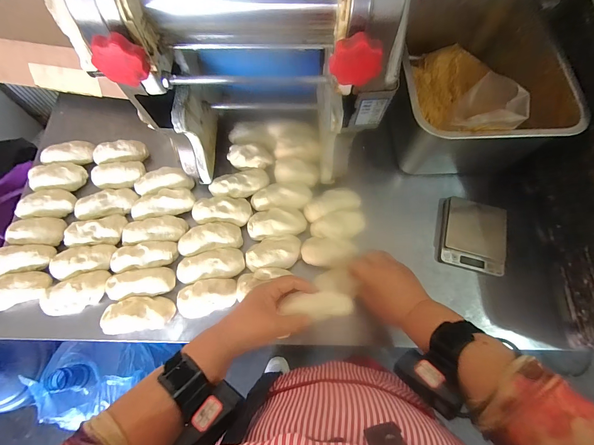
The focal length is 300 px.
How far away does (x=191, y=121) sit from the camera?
16.80 inches

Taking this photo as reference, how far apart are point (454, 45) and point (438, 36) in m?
0.044

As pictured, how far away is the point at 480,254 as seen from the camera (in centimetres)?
51.0

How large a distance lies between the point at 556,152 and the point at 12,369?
142.0 cm

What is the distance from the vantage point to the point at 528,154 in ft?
1.843

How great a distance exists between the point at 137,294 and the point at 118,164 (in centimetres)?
24.4

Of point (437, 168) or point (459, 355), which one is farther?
point (437, 168)

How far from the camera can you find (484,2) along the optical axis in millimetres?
573

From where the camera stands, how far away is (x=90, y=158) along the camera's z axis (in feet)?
1.847

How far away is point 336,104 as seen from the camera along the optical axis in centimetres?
40.0

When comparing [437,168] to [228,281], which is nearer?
[228,281]

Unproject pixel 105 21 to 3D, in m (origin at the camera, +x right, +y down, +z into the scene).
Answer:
(-0.167, -0.174, 0.260)

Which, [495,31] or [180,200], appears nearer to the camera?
[180,200]

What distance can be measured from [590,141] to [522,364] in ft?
1.273

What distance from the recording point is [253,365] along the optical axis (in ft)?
3.867

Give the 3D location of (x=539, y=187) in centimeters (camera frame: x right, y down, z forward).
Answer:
(44.1, -6.3, 54.9)

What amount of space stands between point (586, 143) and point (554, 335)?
325mm

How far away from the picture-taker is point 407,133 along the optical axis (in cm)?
53.6

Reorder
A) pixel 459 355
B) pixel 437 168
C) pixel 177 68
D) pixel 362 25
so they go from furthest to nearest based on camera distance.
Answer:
1. pixel 437 168
2. pixel 177 68
3. pixel 459 355
4. pixel 362 25

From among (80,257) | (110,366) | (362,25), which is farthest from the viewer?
(110,366)

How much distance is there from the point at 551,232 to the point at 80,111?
3.052 feet

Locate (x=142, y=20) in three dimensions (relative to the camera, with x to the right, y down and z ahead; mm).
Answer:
(-143, -188, 278)

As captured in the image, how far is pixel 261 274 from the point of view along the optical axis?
0.472 m
